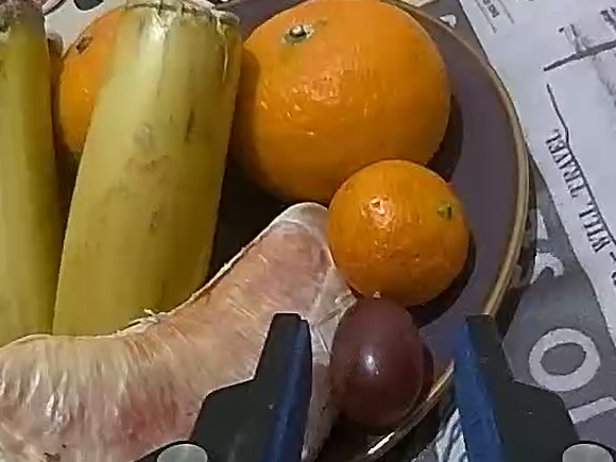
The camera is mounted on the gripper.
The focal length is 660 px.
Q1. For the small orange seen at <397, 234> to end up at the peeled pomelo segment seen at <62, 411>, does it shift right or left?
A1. left

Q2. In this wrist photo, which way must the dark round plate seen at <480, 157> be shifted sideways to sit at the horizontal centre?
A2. left

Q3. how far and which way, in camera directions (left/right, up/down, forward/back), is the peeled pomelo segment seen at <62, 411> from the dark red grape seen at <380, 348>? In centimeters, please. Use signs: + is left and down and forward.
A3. [5.9, 0.9, -2.4]

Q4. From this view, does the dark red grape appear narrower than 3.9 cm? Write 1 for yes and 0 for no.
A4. 1

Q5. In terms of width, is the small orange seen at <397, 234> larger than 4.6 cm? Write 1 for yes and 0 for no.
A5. 0

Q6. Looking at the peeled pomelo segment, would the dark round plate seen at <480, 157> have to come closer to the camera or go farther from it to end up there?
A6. closer

